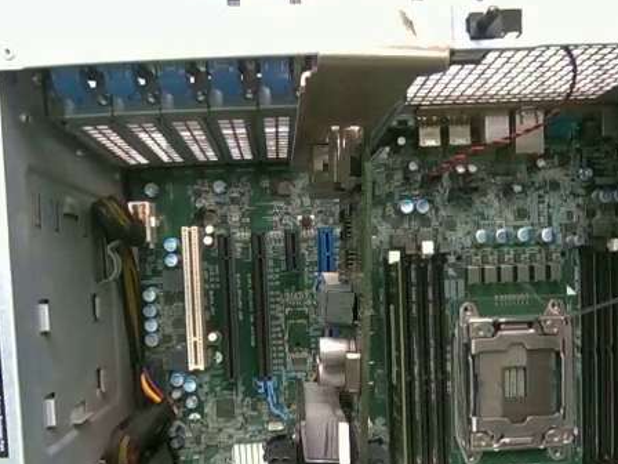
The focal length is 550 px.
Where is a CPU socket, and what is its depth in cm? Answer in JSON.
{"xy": [513, 362], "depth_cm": 33.9}
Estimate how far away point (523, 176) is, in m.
0.337
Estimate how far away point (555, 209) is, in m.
0.339
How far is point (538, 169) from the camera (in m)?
0.337
